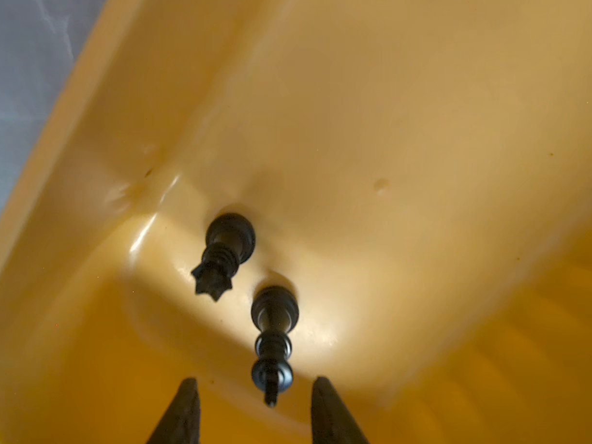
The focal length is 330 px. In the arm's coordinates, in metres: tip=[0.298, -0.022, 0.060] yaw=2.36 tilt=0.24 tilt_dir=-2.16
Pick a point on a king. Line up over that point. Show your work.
King: at (273, 329)
Going straight down, the gripper lands at: (255, 376)
Error right in the image: about 0.006 m
Error up in the image: about 0.006 m
Image right, in the arm's axes = (cos(yaw), sin(yaw)) = (cos(2.36), sin(2.36)) = (-0.710, 0.704)
Image up, in the arm's axes = (-sin(yaw), cos(yaw)) = (-0.704, -0.710)
Move = error right * image right + error up * image up = 0.006 * (-0.710, 0.704) + 0.006 * (-0.704, -0.710) = (-0.008, 0.000) m
Goal = tip + move = (0.298, -0.022) + (-0.008, 0.000) = (0.290, -0.022) m
Length of the move = sqrt((-0.008)^2 + 0.000^2) = 0.008 m
Lined up before the move (within 0.02 m)? 0.008 < 0.02, so yes
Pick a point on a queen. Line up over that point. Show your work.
Queen: at (223, 254)
Going straight down, the gripper lands at: (255, 376)
Error right in the image: about -0.010 m
Error up in the image: about 0.033 m
Image right, in the arm's axes = (cos(yaw), sin(yaw)) = (cos(2.36), sin(2.36)) = (-0.710, 0.704)
Image up, in the arm's axes = (-sin(yaw), cos(yaw)) = (-0.704, -0.710)
Move = error right * image right + error up * image up = -0.010 * (-0.710, 0.704) + 0.033 * (-0.704, -0.710) = (-0.016, -0.030) m
Goal = tip + move = (0.298, -0.022) + (-0.016, -0.030) = (0.282, -0.052) m
Length of the move = sqrt((-0.016)^2 + (-0.030)^2) = 0.034 m
Lined up before the move (within 0.02 m)? 0.034 >= 0.02, so no
